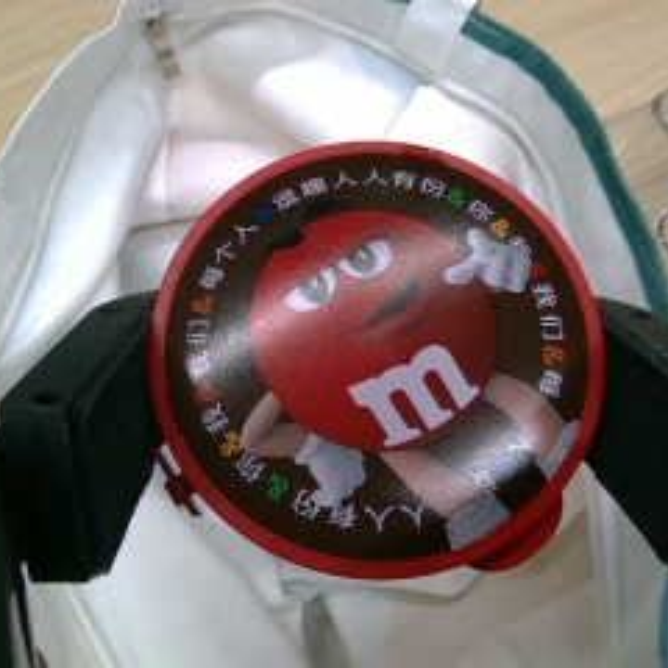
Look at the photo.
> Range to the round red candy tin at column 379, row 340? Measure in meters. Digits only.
0.085
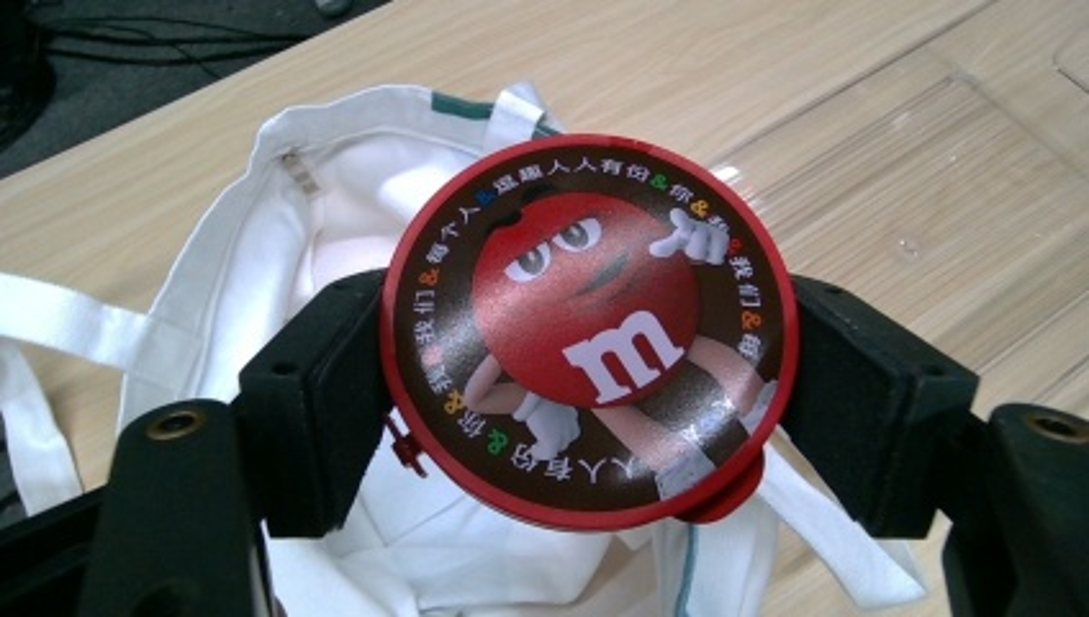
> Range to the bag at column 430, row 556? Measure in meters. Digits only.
0.266
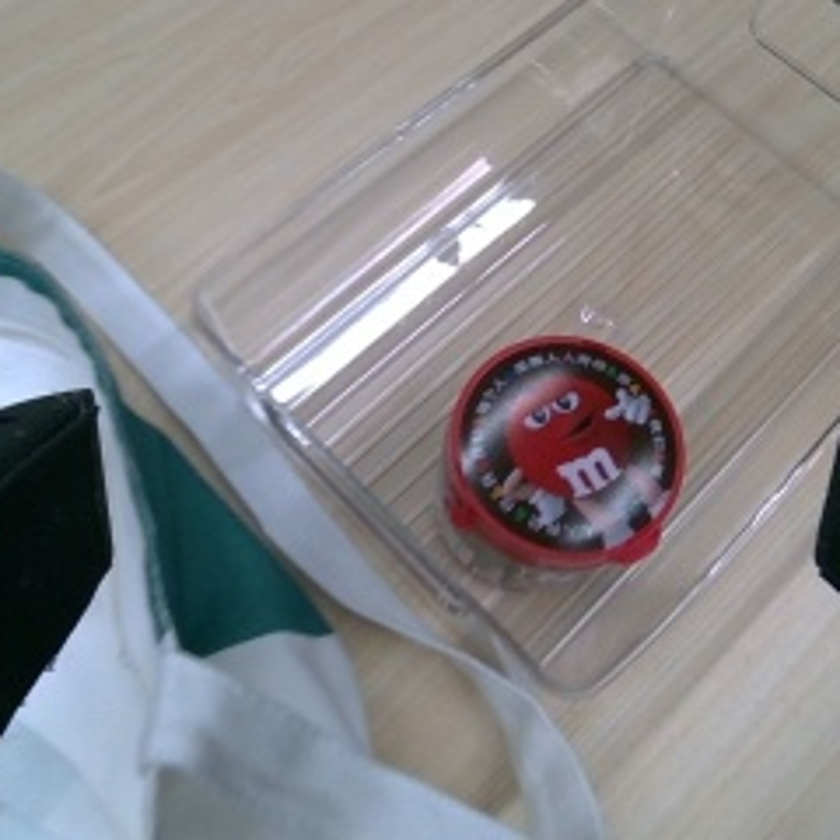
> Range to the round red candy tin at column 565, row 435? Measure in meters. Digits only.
0.203
